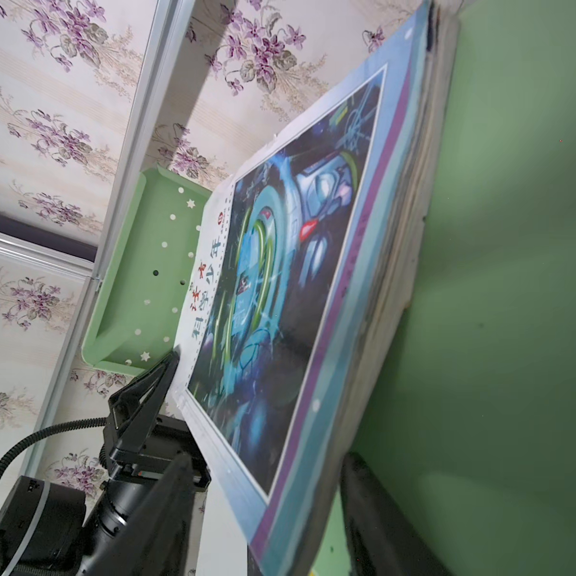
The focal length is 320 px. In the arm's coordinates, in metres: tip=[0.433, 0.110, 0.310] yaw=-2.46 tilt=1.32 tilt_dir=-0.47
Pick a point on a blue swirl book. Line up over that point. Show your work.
Blue swirl book: at (297, 301)
Spot straight below the gripper: (315, 474)
Error right in the picture ≈ -0.002 m
Error up in the picture ≈ 0.063 m
Picture right, in the arm's axes = (cos(yaw), sin(yaw)) = (cos(-2.46), sin(-2.46)) = (-0.777, -0.630)
Picture up, in the arm's axes = (-sin(yaw), cos(yaw)) = (0.630, -0.777)
Move = error right × picture right + error up × picture up = -0.002 × (-0.777, -0.630) + 0.063 × (0.630, -0.777) = (0.041, -0.048) m
Goal = tip + move = (0.433, 0.110) + (0.041, -0.048) = (0.474, 0.062) m
Distance to move = √(0.041² + (-0.048)²) = 0.063 m
Lined up before moving (within 0.02 m)? 0.063 ≥ 0.02, so no
